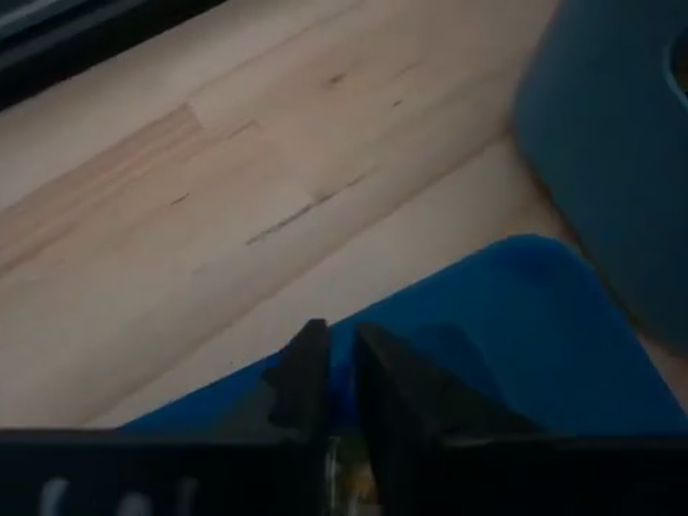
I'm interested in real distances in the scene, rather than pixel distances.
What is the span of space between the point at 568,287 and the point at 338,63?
144 mm

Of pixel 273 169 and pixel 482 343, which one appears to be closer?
pixel 482 343

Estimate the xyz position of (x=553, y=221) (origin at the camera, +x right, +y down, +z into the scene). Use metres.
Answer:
(0.092, -0.016, 0.212)

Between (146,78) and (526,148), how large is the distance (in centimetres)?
17.1

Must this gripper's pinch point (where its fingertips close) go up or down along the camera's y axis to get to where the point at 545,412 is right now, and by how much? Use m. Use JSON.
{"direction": "down", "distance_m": 0.031}

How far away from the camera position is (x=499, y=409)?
66 millimetres

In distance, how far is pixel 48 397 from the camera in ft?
0.512

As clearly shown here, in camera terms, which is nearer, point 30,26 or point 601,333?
point 601,333

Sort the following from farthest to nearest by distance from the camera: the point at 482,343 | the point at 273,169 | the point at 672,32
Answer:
the point at 273,169, the point at 482,343, the point at 672,32

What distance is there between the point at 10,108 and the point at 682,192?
0.822ft

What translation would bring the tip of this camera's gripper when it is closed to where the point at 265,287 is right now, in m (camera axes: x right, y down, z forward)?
(-0.032, -0.009, 0.072)

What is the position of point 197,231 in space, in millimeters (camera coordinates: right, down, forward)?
(-60, -11, 184)

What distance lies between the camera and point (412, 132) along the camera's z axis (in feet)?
0.704

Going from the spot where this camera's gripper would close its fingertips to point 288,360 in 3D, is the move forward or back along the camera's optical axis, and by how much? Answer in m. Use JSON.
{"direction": "back", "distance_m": 0.030}

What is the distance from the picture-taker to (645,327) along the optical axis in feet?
0.645

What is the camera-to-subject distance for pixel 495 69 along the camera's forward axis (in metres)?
0.233

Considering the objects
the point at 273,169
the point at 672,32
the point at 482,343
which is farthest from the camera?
the point at 273,169

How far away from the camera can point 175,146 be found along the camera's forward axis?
0.193m

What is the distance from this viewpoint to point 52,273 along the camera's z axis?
169mm

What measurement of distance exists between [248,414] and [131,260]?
136mm

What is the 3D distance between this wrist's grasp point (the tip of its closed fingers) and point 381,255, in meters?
0.088

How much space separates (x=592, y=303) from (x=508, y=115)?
0.120 meters

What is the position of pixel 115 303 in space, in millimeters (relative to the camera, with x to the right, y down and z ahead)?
(-87, 17, 170)

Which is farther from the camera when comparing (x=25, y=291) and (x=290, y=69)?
(x=290, y=69)

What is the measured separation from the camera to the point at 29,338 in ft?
0.526

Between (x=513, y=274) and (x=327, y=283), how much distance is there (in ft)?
0.232

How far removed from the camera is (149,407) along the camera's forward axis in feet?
0.527
